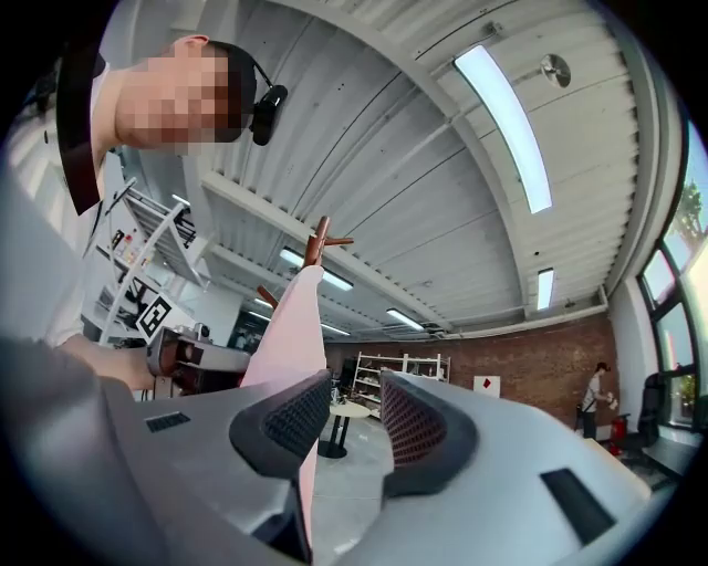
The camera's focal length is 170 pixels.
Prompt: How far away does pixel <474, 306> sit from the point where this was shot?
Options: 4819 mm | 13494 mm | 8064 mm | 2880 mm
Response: 2880 mm

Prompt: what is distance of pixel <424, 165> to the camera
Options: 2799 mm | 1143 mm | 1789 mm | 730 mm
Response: 1143 mm

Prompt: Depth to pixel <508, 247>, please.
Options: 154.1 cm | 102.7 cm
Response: 154.1 cm

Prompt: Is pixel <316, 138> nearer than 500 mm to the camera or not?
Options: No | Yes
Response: No

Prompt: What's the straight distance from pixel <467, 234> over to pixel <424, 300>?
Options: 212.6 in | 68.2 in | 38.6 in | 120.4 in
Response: 68.2 in

